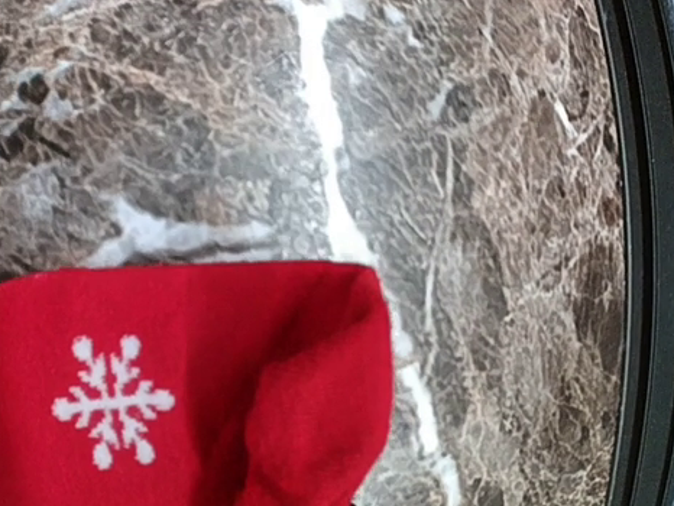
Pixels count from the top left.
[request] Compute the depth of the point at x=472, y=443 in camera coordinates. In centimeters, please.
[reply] 11.5 centimetres.
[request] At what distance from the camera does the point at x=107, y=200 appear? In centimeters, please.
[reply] 8.1 centimetres.
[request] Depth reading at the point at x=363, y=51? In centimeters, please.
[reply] 10.0 centimetres.
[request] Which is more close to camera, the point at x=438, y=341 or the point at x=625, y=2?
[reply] The point at x=438, y=341.
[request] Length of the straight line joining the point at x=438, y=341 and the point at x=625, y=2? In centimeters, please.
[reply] 13.8 centimetres.
